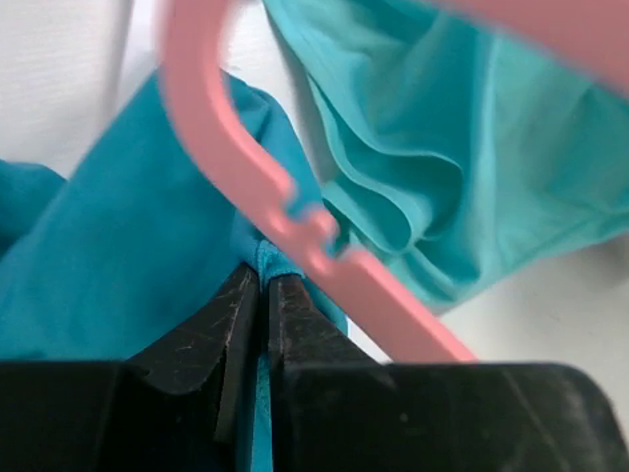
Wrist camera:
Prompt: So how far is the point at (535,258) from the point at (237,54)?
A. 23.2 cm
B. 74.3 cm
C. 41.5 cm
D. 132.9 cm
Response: A. 23.2 cm

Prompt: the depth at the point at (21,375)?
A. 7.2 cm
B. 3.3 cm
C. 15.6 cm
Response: B. 3.3 cm

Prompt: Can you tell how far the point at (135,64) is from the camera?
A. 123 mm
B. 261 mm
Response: B. 261 mm

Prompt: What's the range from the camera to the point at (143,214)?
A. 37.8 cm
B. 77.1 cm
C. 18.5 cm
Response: C. 18.5 cm

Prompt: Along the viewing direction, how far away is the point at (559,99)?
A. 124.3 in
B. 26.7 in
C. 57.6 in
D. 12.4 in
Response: D. 12.4 in

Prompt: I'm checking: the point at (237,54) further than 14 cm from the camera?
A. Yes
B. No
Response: A. Yes

